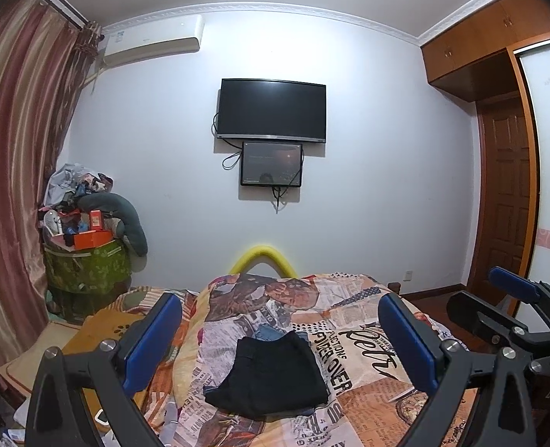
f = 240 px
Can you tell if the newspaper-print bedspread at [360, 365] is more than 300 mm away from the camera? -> Yes.
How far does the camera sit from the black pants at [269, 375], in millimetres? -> 455 mm.
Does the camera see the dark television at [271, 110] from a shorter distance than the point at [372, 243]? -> Yes.
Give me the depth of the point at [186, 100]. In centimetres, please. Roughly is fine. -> 142 cm.
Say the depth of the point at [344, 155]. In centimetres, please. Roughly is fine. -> 158 cm.
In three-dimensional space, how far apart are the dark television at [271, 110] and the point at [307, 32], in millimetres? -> 812 mm.
